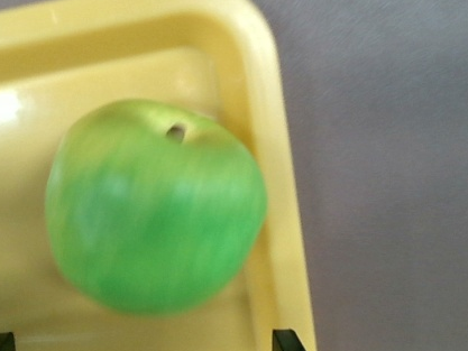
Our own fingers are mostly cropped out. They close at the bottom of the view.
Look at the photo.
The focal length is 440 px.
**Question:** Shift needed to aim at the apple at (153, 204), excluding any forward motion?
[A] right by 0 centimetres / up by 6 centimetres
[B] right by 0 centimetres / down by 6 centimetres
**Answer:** A

